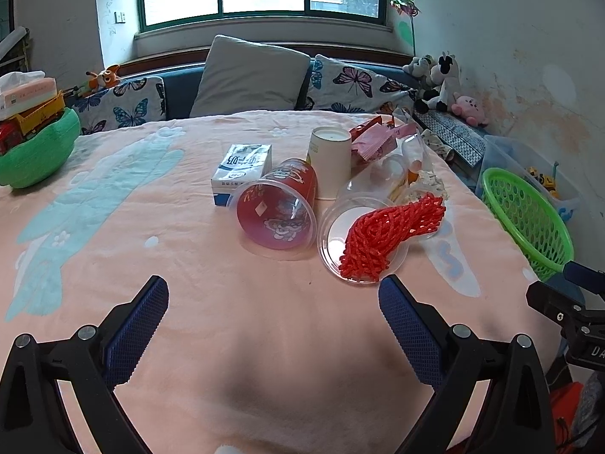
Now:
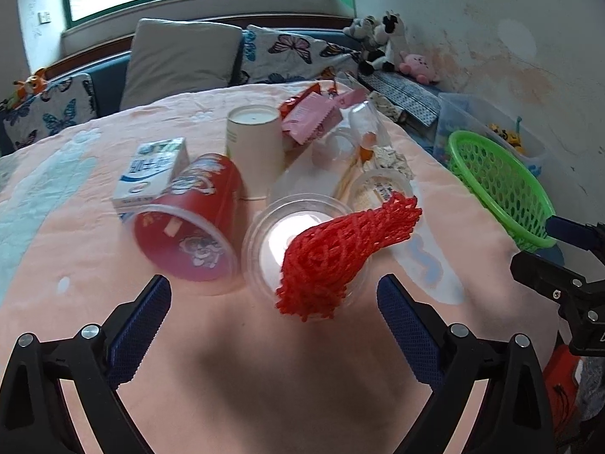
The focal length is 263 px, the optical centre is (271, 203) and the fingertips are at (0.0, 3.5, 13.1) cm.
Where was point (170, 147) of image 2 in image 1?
[260, 150]
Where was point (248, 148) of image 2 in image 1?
[326, 158]
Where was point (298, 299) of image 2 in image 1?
[358, 259]
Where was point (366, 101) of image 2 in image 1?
[416, 134]
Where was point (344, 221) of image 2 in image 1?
[392, 208]
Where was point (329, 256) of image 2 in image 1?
[382, 227]
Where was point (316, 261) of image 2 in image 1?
[373, 232]
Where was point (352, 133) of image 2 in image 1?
[403, 159]
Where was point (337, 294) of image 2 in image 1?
[384, 258]
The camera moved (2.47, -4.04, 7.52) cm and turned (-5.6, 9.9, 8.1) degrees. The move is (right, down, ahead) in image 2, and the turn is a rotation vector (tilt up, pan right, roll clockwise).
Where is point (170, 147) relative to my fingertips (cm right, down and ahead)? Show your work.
In image 1: (260, 150)
Lens distortion: too large to triangulate
Estimated depth ~ 28.5 cm
Right of the camera ~ -11.7 cm
Down from the camera ~ -6.6 cm
Offset = (right, down, depth) - fingertips = (-11.7, -6.6, 28.5) - (0.0, 3.5, 13.1) = (-11.7, -10.1, 15.4) cm
Between the fingers? no
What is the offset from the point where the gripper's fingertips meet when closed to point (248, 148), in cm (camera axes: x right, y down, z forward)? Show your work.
In image 1: (326, 158)
Lens distortion: too large to triangulate
Estimated depth ~ 24.6 cm
Right of the camera ~ -2.2 cm
Down from the camera ~ -5.3 cm
Offset = (right, down, depth) - fingertips = (-2.2, -5.3, 24.6) - (0.0, 3.5, 13.1) = (-2.2, -8.8, 11.5) cm
Between the fingers? no
